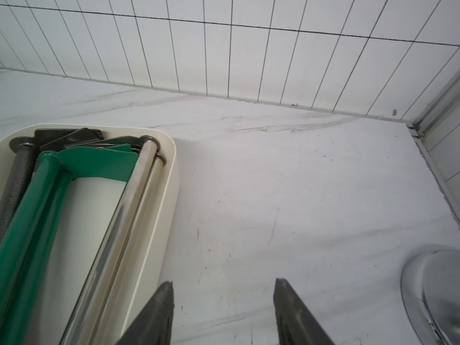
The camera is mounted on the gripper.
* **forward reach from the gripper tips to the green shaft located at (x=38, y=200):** 6 inches
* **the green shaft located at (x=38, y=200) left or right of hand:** left
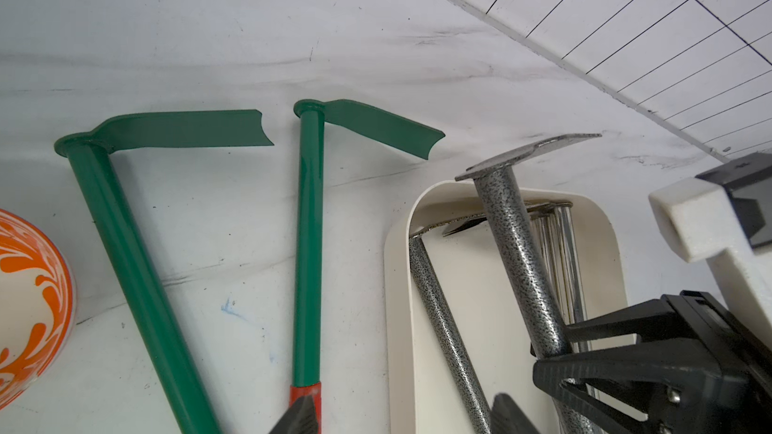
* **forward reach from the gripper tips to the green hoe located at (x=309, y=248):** 7 inches
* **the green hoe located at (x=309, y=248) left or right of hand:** left
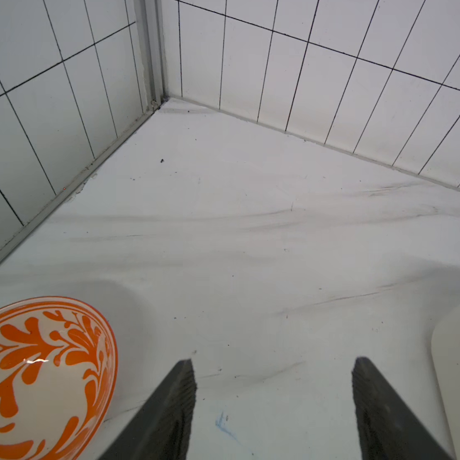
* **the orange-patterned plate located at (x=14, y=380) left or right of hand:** left
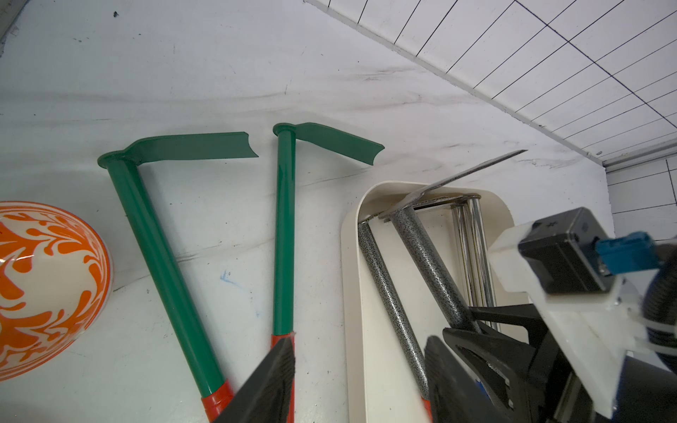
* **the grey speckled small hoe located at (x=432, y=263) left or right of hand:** right
